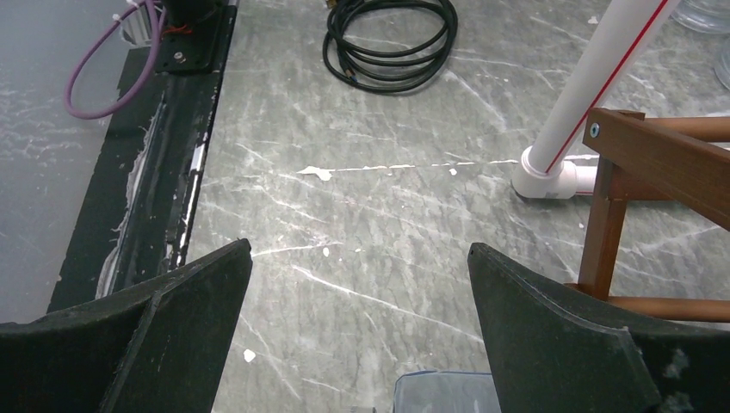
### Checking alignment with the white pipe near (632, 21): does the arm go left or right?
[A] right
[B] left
A

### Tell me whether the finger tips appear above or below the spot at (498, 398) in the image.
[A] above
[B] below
A

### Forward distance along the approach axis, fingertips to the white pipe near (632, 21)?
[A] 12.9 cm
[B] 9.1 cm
B

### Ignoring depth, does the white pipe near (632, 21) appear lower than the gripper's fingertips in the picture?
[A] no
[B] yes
A

